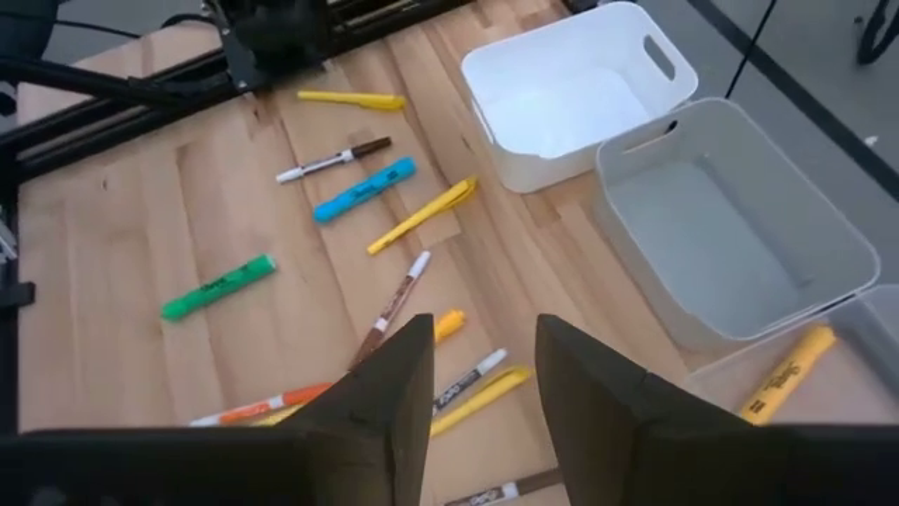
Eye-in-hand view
**Were the grey translucent bin at column 745, row 253 exchanged with an item placed at the very middle of the picture, in which direction, left or right, would the grey translucent bin at column 745, row 253 be carried?**
left

**If this photo were printed and then turned round through a half circle, which side would the grey translucent bin at column 745, row 253 be on, right or left?**
left

